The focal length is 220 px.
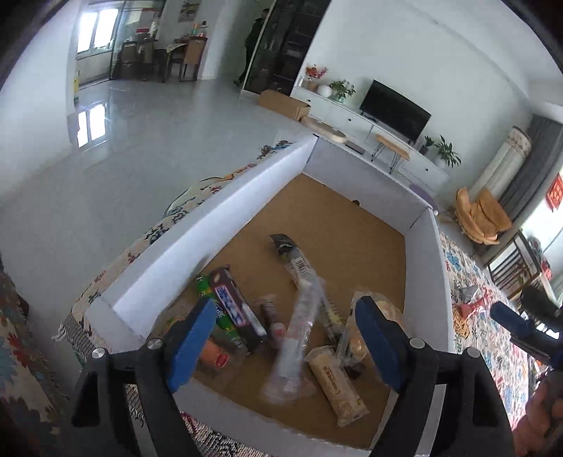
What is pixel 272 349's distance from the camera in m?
0.208

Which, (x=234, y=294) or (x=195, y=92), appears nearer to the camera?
(x=234, y=294)

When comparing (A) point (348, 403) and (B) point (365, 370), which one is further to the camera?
(B) point (365, 370)

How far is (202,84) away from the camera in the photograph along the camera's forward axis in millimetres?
2665

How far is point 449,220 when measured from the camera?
1968mm

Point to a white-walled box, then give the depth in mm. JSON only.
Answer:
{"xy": [211, 225], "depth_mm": 202}

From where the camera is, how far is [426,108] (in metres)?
1.916

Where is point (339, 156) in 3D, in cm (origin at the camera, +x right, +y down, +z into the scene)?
(11.5, -17.9, 42.2)

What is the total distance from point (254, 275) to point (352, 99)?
2952 millimetres

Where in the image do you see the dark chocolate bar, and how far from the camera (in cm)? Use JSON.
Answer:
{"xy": [232, 309], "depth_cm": 20.3}

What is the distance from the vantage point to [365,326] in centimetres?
8.9

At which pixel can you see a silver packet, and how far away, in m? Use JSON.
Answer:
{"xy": [466, 292], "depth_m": 0.399}

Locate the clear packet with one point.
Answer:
(299, 334)

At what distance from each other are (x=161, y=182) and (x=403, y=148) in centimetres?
262.2

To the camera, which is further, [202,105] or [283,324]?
[202,105]

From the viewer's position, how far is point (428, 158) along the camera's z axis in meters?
2.254

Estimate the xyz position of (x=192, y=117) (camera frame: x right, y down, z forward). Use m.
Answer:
(-0.951, -1.278, 1.812)

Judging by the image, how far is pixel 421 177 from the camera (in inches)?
91.23

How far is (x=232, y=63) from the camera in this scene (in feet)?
9.488

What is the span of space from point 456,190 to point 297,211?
3050mm

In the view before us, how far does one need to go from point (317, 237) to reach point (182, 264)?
22.7cm
